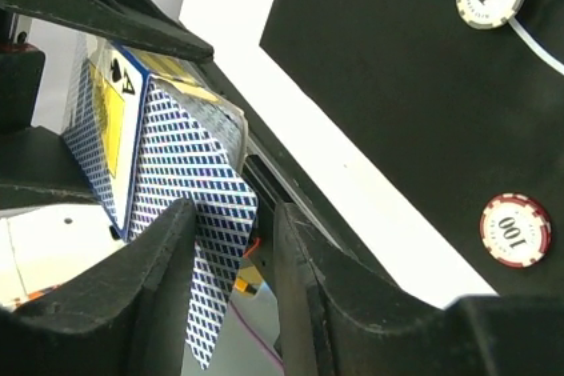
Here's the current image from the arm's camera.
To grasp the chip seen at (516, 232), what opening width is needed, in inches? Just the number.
1.5

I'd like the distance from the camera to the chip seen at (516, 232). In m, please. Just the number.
0.298

